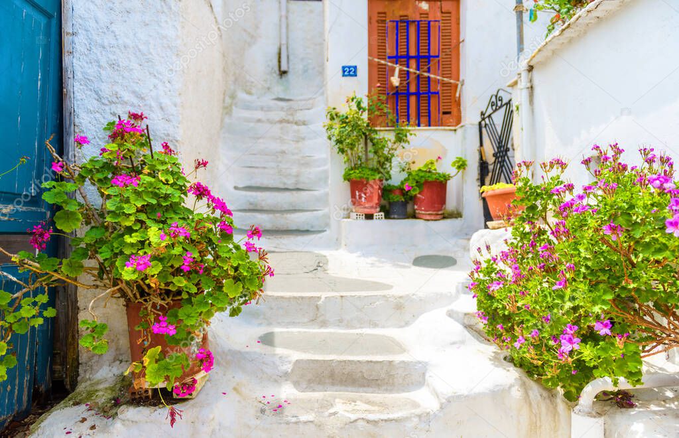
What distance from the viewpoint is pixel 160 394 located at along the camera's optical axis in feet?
7.48

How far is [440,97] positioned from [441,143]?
0.80 metres

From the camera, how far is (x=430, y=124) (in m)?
6.62

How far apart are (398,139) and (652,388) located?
4130 millimetres

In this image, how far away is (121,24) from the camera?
2.85m

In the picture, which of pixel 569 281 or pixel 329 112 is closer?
pixel 569 281

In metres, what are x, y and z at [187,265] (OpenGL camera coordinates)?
(-0.72, -0.22, -2.20)

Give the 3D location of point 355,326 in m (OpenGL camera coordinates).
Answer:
(0.12, -0.81, -3.48)

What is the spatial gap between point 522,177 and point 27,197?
2740 millimetres

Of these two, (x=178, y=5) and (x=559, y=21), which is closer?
(x=178, y=5)

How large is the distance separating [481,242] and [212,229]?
2693 mm

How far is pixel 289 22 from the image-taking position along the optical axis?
8703 millimetres

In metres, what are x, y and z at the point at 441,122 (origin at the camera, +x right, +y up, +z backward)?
(1.45, 1.38, -6.61)

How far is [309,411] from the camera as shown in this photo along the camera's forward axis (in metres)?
2.54

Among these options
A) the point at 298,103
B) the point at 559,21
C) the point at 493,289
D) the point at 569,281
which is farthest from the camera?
the point at 298,103

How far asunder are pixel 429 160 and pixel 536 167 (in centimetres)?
167

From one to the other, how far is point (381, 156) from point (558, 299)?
13.1ft

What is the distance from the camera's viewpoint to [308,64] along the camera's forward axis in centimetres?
853

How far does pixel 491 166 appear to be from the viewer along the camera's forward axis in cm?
591

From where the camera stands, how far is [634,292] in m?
1.89

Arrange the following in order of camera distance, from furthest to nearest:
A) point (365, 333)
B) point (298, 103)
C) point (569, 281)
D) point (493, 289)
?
point (298, 103) > point (365, 333) > point (493, 289) > point (569, 281)

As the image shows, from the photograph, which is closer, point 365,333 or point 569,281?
point 569,281

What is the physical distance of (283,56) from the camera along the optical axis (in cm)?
838
